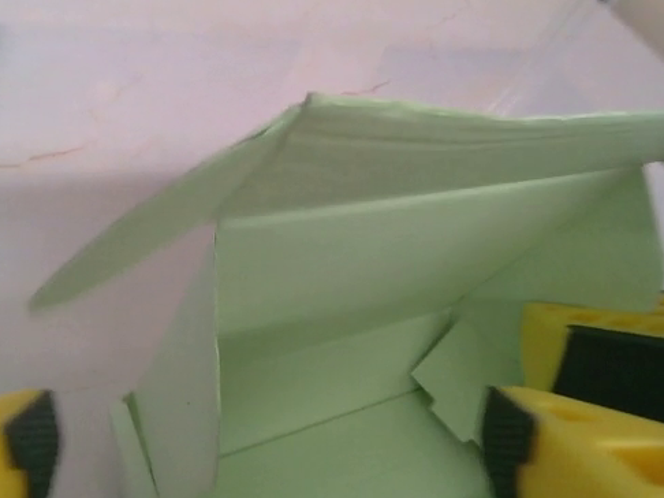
Measured left/right from the fingertips, the paper box at column 390, row 233 sits 3 cm to the right.
Only counting the approach direction, the paper box at column 390, row 233 is forward of the fingertip plane by 6 cm.
